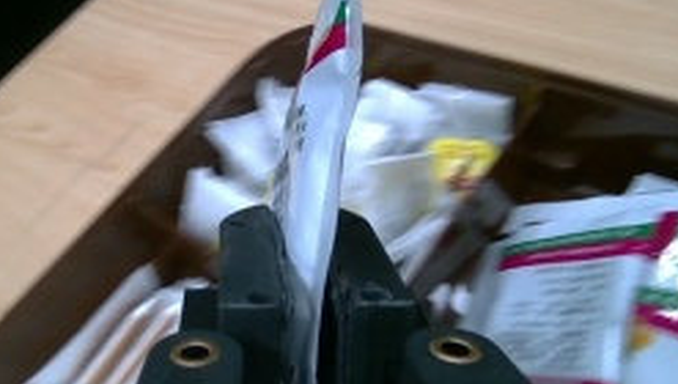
Operator: From where this photo was taken, how far away is the tray located at (72, 305)? Answer in cm. Answer in a sentence.
Robot: The tray located at (72, 305) has a depth from the camera of 24 cm.
Operator: Is the separation between the spot at (122, 240) and the camera under 40 cm?
Robot: yes
Operator: Check if the spot at (253, 261) is closer to camera than the spot at (448, 72).
Robot: yes
